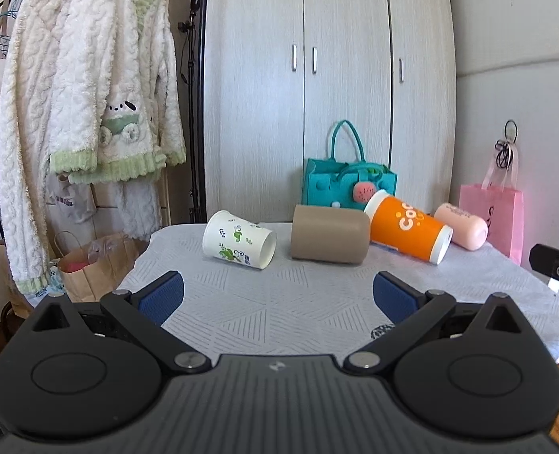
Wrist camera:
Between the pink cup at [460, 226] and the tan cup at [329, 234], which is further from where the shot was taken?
pink cup
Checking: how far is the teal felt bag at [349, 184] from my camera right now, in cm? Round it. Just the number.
87
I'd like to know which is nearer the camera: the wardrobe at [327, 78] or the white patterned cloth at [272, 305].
white patterned cloth
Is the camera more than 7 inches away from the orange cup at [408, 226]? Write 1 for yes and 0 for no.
1
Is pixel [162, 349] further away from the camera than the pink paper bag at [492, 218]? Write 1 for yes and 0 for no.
0
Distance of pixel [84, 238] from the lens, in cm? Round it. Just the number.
115
